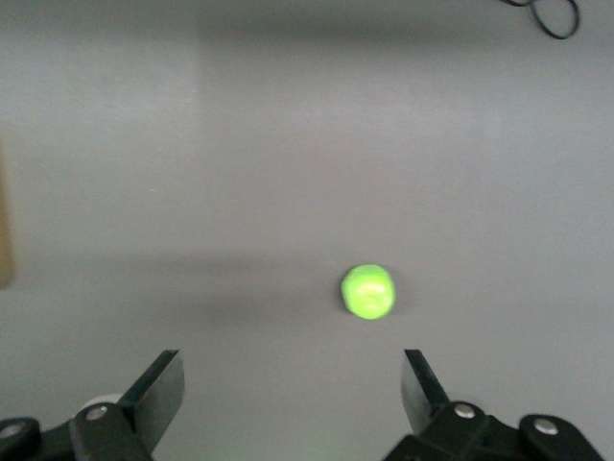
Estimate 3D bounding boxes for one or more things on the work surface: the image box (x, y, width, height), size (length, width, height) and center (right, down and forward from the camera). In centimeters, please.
bright green ball: [341, 264, 54, 56]; [7.2, 7.2, 7.0]; [8.8, 8.3, 54.5] cm

